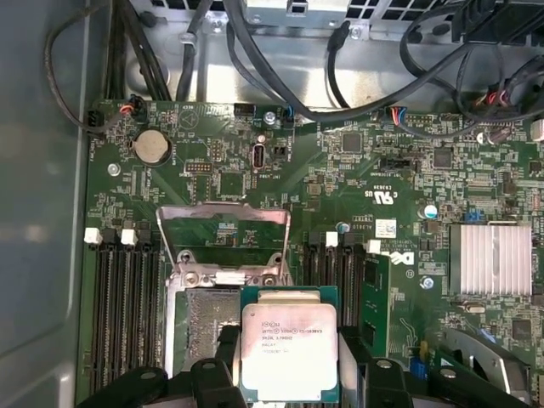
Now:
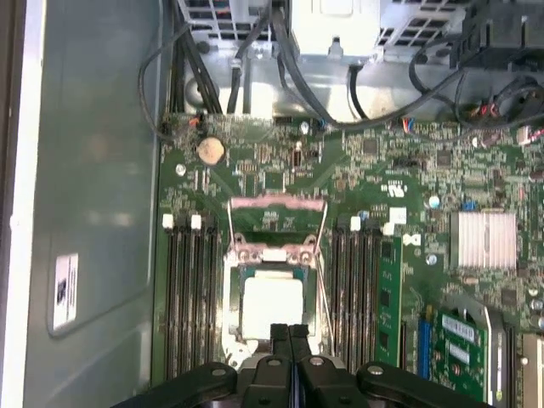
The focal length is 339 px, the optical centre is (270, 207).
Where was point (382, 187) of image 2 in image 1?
[367, 193]
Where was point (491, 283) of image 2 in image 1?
[500, 312]
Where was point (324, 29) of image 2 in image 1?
out of view
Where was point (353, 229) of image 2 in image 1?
[329, 245]
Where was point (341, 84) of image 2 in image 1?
[317, 66]
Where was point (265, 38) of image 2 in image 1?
[222, 8]
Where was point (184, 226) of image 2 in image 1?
[112, 242]
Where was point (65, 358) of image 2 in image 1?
out of view
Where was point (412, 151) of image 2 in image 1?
[404, 149]
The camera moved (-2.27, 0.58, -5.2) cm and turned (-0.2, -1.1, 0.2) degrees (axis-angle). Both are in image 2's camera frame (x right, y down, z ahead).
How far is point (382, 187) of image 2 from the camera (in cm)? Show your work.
Match in image 1: (367, 193)
Lens distortion: small
With the camera's turn undone = (367, 193) rotated by (0.2, 1.1, -0.2) degrees = (374, 191)
Parallax in x = 374 − 382 = -8 px, too small to triangulate
Depth ≈ 26.1 cm
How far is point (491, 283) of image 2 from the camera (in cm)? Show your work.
Match in image 1: (500, 312)
Lens distortion: small
With the camera's turn undone = (500, 312) rotated by (0.2, 1.1, -0.2) degrees = (510, 311)
Parallax in y = 311 − 283 = 28 px
Pixels from centre = 311 − 207 = 104 px
Depth = (focal length × move down − pixels from centre × move ahead) / parallax = (339 × 0.58 − 104 × (-5.2)) / 28 = (196.62 − (-540.8)) / 28 = 737.42 / 28 = 26.3 cm
